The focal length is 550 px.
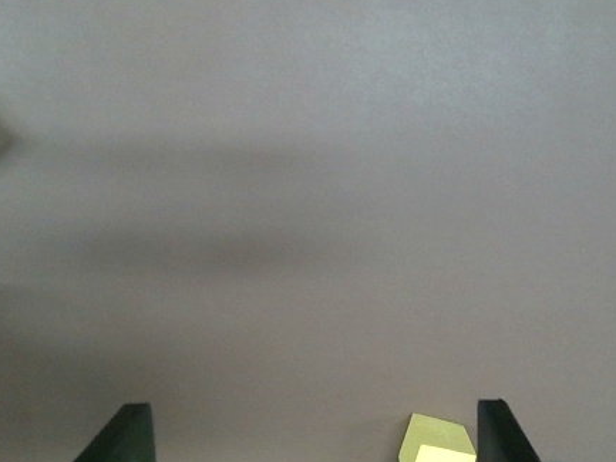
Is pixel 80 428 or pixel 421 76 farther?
pixel 80 428

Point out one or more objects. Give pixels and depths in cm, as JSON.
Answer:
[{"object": "yellow block", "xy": [438, 458], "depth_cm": 57.1}]

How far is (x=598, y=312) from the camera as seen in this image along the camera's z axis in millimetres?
585

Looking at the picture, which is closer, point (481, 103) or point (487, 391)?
point (481, 103)

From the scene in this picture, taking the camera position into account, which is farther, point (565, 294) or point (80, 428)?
point (80, 428)

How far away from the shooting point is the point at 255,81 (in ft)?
1.78

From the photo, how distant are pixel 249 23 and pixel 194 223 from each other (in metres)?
0.21

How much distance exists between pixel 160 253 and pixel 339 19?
0.30 m

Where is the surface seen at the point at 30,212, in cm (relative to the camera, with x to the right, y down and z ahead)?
(-28.2, -1.9, 58.4)

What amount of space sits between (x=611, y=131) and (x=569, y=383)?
285 mm

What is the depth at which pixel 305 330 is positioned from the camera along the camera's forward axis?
1.981 ft

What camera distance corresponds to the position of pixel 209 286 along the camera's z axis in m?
0.60

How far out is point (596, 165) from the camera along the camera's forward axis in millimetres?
546

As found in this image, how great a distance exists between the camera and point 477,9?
516mm

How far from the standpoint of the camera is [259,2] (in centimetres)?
52.4

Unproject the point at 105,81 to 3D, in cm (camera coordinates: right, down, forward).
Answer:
(-19.7, -14.7, 54.9)

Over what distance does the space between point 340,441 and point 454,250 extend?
10.06 inches

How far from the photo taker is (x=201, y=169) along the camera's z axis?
56.6cm
